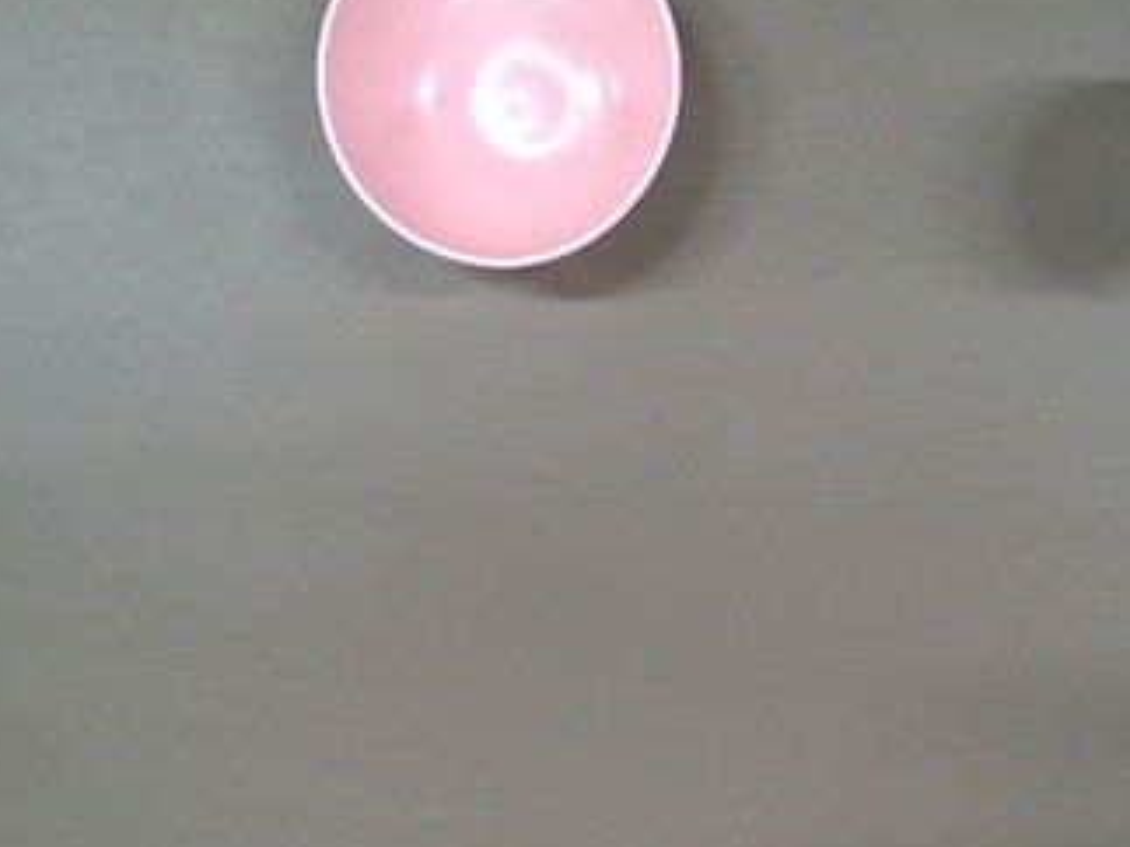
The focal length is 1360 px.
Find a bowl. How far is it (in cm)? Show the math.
Position in the image: (498, 57)
Endpoints: (320, 77), (680, 77)
Apparent span = 680 - 320 = 360 px
Physical span ≈ 13.6 cm
Depth = focal length · physical span / apparent span = 1360 · 13.6 / 360 = 51.4 cm
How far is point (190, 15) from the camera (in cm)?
55.1
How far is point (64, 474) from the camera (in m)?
0.586
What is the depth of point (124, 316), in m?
0.573
